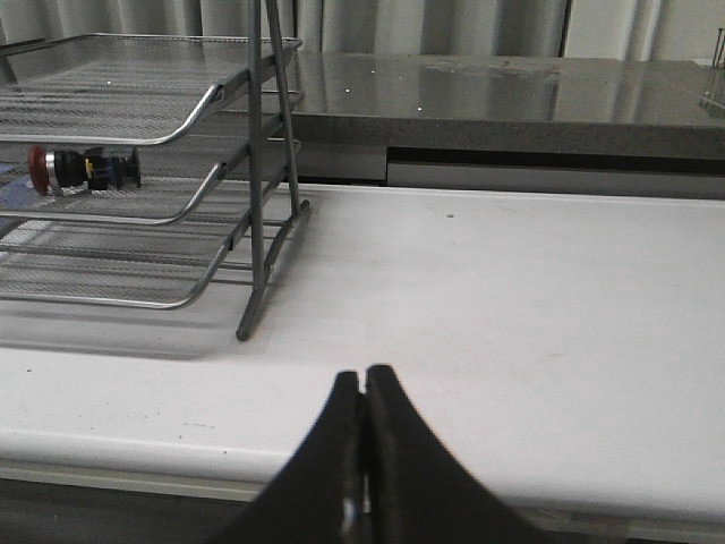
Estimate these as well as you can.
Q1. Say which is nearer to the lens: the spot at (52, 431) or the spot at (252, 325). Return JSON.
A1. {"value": "spot at (52, 431)"}

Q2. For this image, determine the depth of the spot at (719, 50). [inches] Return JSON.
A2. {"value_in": 44.1}

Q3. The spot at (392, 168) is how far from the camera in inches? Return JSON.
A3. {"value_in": 29.0}

